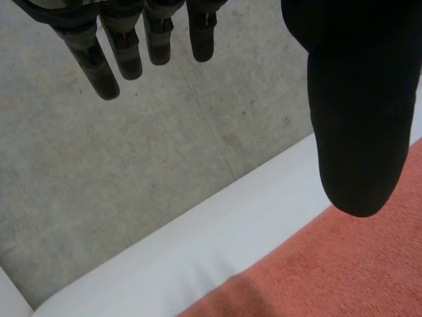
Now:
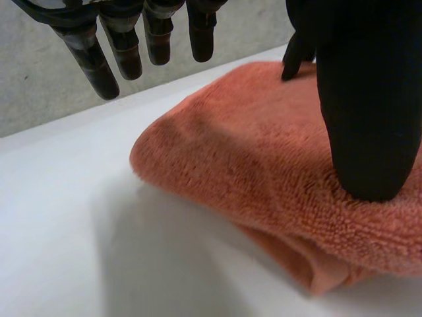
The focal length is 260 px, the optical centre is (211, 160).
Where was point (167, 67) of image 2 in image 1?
[260, 150]
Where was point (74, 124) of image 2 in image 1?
[197, 219]
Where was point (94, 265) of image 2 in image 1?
out of view
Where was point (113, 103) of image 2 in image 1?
[222, 192]
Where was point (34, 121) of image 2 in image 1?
[161, 222]
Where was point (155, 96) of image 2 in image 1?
[261, 179]
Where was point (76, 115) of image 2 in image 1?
[193, 209]
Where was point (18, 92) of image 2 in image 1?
[148, 200]
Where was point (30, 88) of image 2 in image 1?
[156, 194]
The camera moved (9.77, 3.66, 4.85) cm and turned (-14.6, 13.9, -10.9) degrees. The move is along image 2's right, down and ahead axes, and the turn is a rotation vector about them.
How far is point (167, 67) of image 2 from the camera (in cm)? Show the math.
Match in image 1: (260, 150)
Lens distortion: small
With the camera's turn undone = (260, 150) rotated by (14.6, -13.9, 10.9) degrees = (205, 86)
Parallax in x = 205 - 167 = 38 px
Pixels from centre = 205 - 211 = -6 px
Depth = (focal length * move right - pixels from centre * move ahead) / parallax = (260 * 9.77 - (-6) * 4.85) / 38 = (2540.2 - (-29.1)) / 38 = 2569.3 / 38 = 67.6 cm
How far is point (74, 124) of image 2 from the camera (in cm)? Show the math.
Match in image 1: (197, 219)
Lens distortion: small
With the camera's turn undone = (197, 219) rotated by (14.6, -13.9, 10.9) degrees = (128, 143)
Parallax in x = 128 - 74 = 54 px
Pixels from centre = 128 - 211 = -83 px
Depth = (focal length * move right - pixels from centre * move ahead) / parallax = (260 * 9.77 - (-83) * 4.85) / 54 = (2540.2 - (-402.55)) / 54 = 2942.75 / 54 = 54.5 cm
